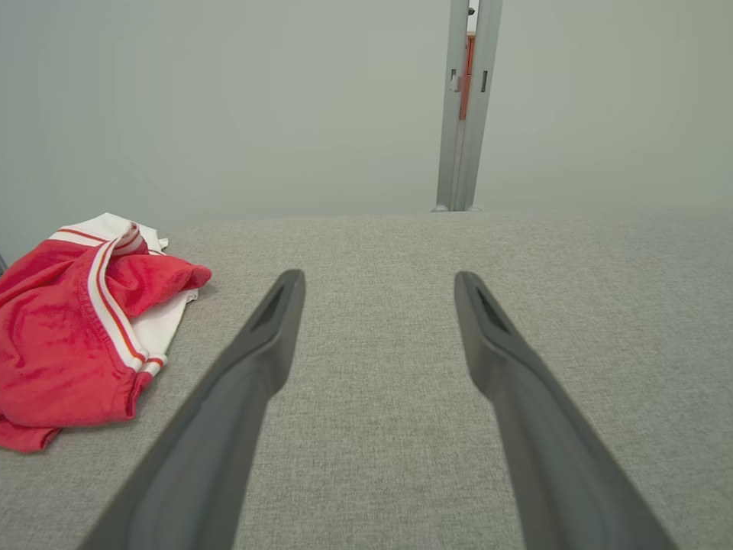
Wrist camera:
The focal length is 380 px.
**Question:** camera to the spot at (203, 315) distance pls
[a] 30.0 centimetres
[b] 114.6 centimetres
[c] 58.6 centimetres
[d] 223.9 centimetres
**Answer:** [a]

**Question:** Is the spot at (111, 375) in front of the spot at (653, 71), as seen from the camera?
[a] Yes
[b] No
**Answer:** [a]

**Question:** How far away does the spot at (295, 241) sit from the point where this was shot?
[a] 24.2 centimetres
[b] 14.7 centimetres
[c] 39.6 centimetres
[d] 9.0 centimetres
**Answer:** [c]

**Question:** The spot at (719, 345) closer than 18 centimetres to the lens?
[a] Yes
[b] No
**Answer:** [b]

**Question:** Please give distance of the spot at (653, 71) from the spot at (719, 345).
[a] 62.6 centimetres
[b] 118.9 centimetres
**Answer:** [a]

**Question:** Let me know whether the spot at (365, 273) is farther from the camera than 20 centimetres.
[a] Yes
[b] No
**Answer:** [a]

